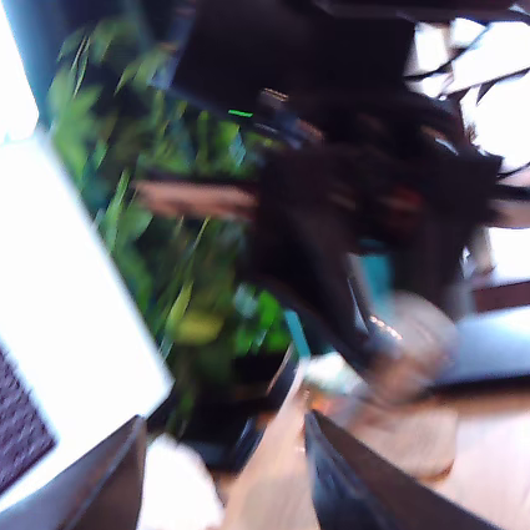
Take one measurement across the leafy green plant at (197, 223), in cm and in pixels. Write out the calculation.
Physical size ≈ 50.3 cm
Opposite edges: (97, 24), (261, 350)
Apparent size = sqrt((261 - 97)^2 + (350 - 24)^2) = 365 px
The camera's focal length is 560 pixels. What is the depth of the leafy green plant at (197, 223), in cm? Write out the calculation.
Distance = focal length * physical size / apparent size = 560 * 50.3 / 365 = 77.2 cm
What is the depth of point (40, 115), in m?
0.70
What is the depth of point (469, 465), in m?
0.55
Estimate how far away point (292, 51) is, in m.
0.25
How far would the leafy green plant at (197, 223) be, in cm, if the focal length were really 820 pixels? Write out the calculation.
Distance = focal length * physical size / apparent size = 820 * 50.3 / 365 = 113.0 cm
